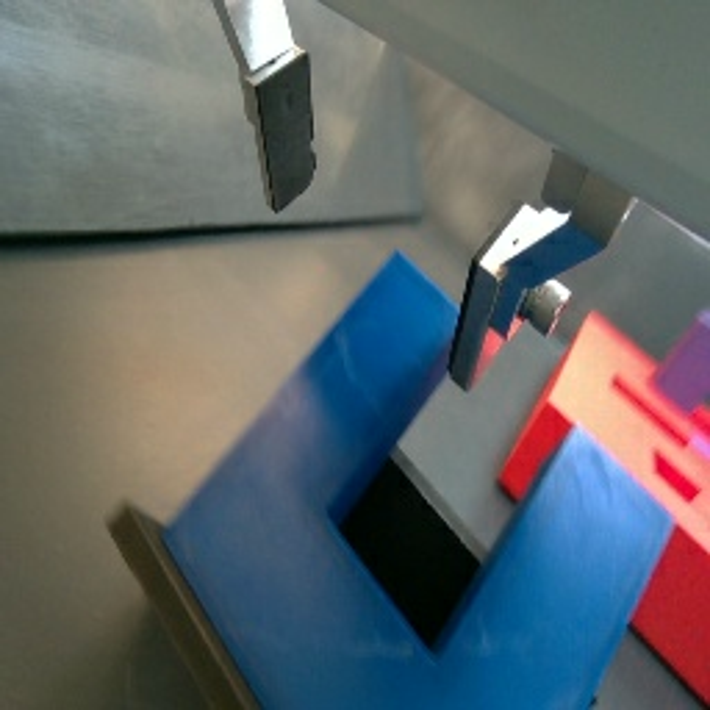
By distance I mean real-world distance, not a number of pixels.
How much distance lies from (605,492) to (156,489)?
149mm

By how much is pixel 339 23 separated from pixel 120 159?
0.303 meters

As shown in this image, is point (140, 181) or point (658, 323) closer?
point (140, 181)

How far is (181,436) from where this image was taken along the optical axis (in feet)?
0.598

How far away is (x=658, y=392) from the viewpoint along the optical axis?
1.145 ft

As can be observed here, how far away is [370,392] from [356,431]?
1.0 centimetres

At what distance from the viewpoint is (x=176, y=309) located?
23.3cm

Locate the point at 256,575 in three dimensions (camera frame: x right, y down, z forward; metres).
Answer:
(-0.024, 0.043, 0.112)

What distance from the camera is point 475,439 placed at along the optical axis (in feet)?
0.943

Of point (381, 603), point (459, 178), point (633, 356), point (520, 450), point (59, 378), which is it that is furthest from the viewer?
point (459, 178)

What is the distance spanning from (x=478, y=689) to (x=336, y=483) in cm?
5.0

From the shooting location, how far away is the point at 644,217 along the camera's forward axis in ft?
1.522

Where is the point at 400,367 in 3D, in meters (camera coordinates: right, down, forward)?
(0.016, 0.003, 0.132)

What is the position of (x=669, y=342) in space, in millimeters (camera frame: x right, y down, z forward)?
(343, -9, 455)

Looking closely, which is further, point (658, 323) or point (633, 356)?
point (658, 323)

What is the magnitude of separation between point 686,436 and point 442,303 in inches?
11.32

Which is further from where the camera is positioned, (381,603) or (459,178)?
(459,178)

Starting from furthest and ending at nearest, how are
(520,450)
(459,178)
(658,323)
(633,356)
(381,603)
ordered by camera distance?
(459,178)
(658,323)
(633,356)
(520,450)
(381,603)

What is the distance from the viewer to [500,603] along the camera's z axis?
0.354ft

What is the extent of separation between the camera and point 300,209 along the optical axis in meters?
0.371

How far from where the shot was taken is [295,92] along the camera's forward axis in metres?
0.143

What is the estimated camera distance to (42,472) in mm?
147

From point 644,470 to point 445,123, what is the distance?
42.0cm
